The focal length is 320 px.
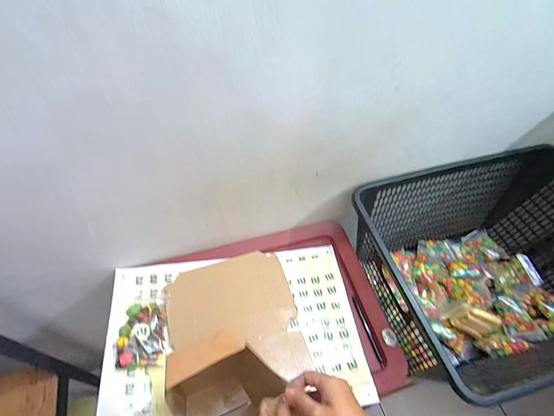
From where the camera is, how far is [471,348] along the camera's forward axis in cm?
80.5

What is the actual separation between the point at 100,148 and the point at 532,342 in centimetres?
101.6

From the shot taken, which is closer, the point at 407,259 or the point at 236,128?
the point at 236,128

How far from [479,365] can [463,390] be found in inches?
14.79

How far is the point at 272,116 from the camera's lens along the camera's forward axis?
0.496 m

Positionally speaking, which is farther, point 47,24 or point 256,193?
point 256,193

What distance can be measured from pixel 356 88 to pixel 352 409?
430 mm

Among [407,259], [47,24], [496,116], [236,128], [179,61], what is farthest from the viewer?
[407,259]

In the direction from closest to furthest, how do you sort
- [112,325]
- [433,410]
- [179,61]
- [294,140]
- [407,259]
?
[179,61]
[294,140]
[112,325]
[407,259]
[433,410]

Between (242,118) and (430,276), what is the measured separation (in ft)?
2.197

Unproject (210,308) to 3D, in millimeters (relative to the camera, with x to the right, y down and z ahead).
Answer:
(-140, 211, 681)

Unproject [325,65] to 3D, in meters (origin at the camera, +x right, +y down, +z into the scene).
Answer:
(0.069, -0.201, 0.460)

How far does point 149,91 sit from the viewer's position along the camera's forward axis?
404mm

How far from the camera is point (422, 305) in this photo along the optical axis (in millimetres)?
842

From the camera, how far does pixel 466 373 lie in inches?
30.05

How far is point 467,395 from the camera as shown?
0.470 meters

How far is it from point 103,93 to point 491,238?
1.055 m

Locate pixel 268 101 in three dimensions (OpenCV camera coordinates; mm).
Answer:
(-13, -155, 473)

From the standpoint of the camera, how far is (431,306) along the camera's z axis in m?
0.832

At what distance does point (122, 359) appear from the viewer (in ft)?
1.947

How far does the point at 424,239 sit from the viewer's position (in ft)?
3.098

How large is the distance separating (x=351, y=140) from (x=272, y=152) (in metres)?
0.148

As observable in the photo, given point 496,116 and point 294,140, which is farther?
point 496,116
